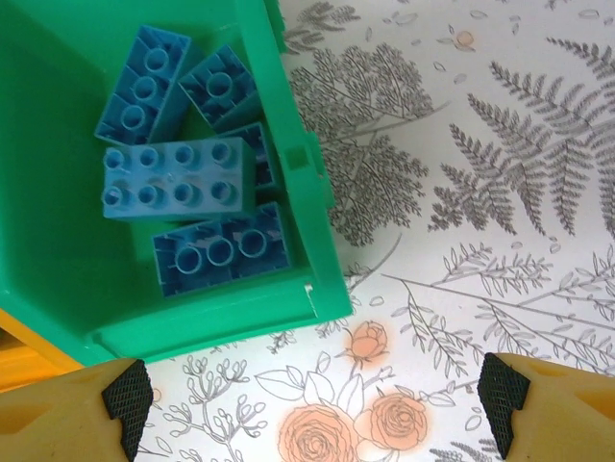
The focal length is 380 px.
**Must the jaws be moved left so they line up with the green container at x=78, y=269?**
Yes.

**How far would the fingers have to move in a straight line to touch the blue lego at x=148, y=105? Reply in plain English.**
The gap is 0.16 metres.

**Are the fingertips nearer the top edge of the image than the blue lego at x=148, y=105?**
No.

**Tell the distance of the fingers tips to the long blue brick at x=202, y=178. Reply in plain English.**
0.10 metres.

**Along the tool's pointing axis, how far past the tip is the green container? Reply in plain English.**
About 0.07 metres.

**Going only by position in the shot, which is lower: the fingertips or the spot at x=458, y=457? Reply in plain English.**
In the shot, the spot at x=458, y=457 appears lower than the fingertips.

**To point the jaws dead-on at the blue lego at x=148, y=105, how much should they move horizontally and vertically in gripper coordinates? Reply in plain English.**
The gripper should go 0.08 metres left and 0.05 metres up.

